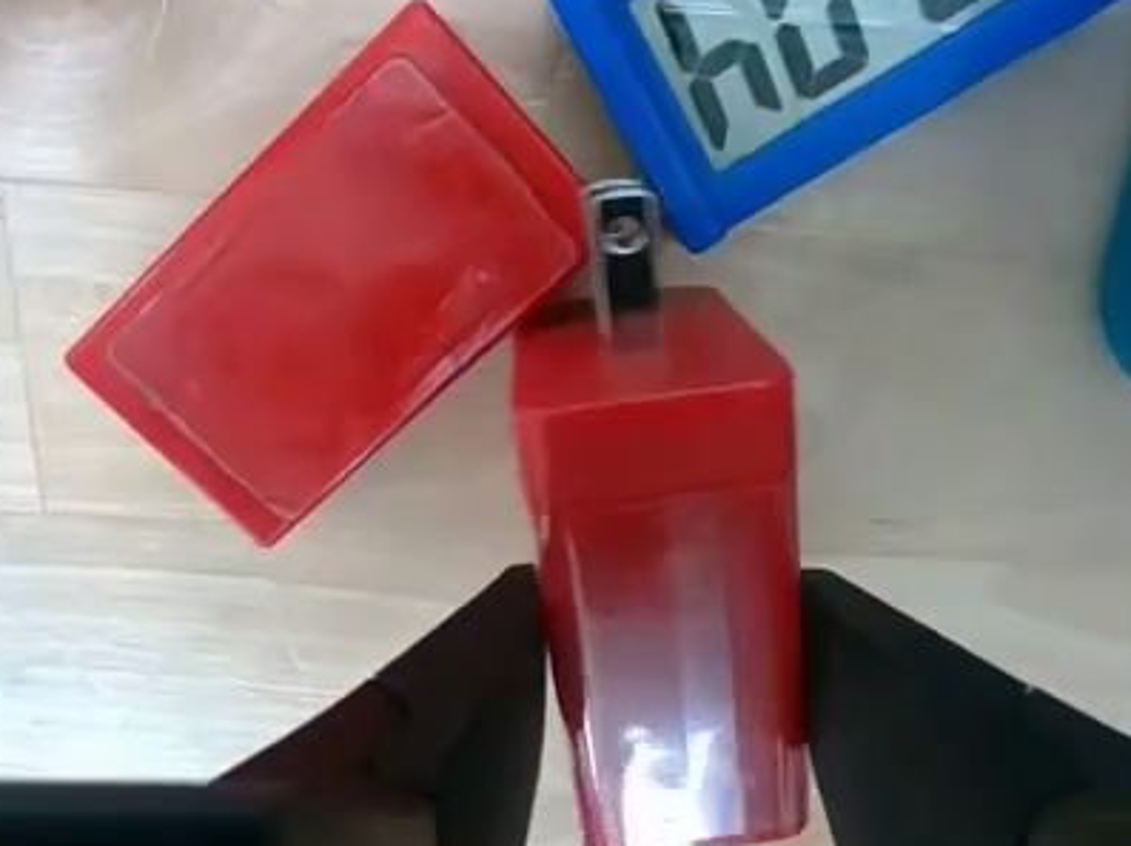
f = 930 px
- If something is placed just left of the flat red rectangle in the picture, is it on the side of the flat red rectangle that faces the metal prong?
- no
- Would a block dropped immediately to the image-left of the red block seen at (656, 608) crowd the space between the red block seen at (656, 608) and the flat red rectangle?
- yes
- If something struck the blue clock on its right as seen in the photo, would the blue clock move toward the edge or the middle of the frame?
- the middle
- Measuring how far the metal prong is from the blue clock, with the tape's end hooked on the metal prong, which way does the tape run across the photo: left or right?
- right
